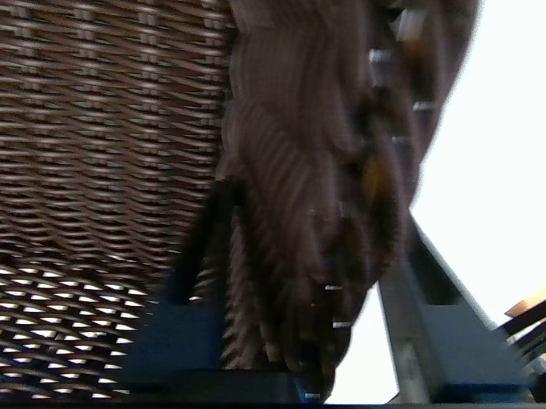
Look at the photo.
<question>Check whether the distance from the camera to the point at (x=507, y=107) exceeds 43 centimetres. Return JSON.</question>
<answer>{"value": false}</answer>
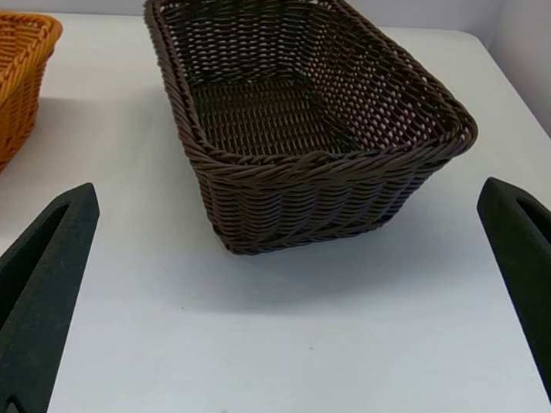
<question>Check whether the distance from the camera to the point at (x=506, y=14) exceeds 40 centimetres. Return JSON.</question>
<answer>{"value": true}</answer>
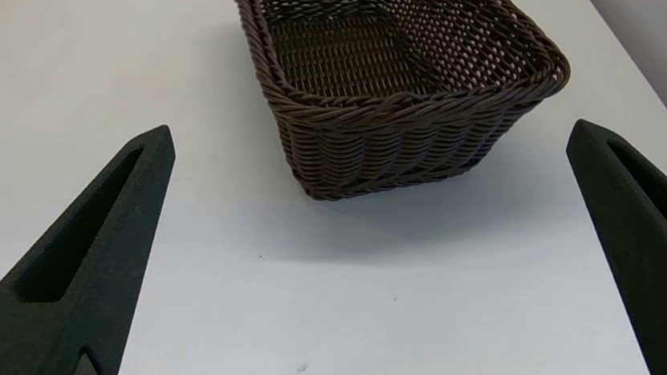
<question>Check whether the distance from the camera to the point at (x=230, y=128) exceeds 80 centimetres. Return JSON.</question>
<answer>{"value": false}</answer>
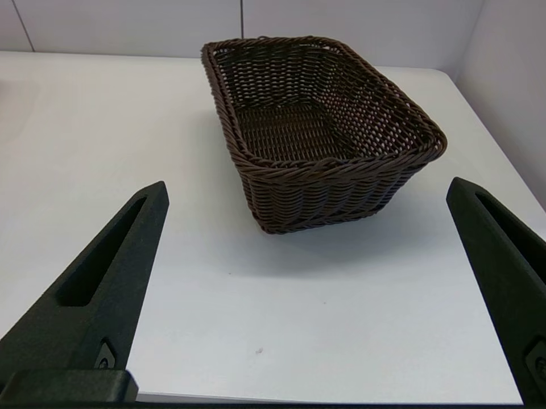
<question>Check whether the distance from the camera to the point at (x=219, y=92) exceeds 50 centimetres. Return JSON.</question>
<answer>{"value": false}</answer>
